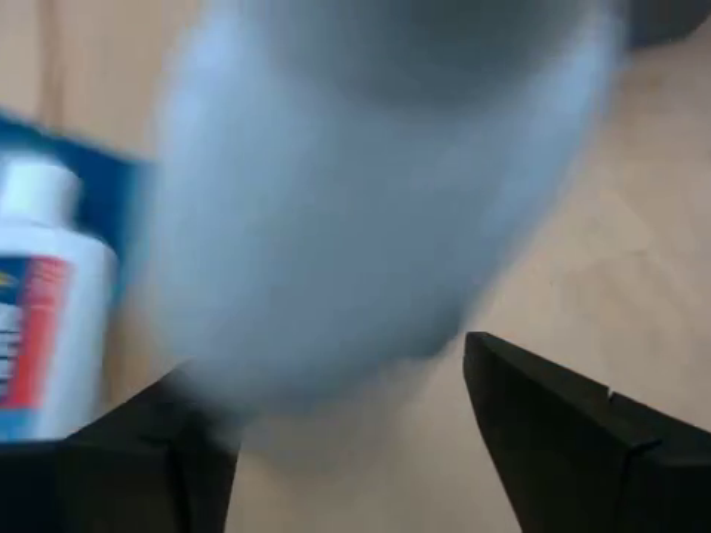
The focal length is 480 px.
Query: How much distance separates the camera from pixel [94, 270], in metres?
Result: 0.164 metres
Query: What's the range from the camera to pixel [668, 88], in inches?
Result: 10.0 inches
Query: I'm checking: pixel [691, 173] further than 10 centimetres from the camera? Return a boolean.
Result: true
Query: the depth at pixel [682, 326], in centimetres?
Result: 19.3 centimetres
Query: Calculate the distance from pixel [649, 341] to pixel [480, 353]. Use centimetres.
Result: 12.7 centimetres
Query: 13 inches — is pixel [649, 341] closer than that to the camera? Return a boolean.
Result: true
